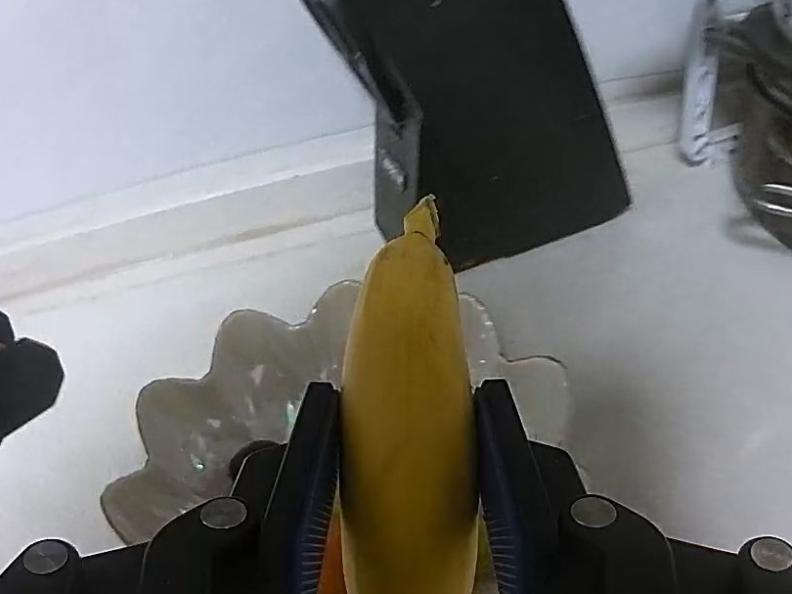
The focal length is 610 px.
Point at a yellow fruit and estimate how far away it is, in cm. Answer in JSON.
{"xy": [409, 474], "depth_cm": 10.1}
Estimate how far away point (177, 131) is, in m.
0.42
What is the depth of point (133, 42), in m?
0.37
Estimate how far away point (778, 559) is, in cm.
6.4
